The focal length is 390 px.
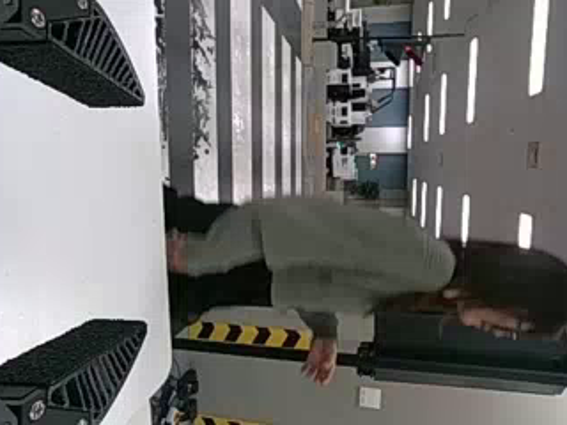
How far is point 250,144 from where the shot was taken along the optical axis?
374.4 cm

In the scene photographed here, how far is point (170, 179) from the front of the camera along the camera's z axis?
2.262 m

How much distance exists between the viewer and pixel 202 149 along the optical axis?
2686 millimetres

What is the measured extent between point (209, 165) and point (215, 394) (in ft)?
5.127

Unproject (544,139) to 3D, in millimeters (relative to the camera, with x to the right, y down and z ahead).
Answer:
(2382, -671, 3460)

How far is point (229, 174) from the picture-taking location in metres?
3.196

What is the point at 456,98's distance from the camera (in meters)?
7.079

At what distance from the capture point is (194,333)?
250.8cm

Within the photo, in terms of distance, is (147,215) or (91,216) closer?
(91,216)

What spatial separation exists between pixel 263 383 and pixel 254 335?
318 mm

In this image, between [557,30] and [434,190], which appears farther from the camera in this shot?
[434,190]

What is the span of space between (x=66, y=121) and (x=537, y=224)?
405.0 cm

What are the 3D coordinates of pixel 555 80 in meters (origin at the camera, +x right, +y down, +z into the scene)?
(2.358, -1.146, 3.286)

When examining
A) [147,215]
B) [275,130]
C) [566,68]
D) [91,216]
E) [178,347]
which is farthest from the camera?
[275,130]

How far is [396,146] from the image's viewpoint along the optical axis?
458.18 inches

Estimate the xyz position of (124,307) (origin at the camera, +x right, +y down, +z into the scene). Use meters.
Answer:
(-0.256, 0.153, 0.622)

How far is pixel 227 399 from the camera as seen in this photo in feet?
8.205

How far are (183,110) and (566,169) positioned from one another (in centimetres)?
299.5

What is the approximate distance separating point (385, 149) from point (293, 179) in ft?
22.072

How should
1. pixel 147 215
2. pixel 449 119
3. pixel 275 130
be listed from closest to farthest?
pixel 147 215, pixel 275 130, pixel 449 119

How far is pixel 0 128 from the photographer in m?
0.409

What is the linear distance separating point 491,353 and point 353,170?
8394 millimetres

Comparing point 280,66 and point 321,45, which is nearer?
point 280,66
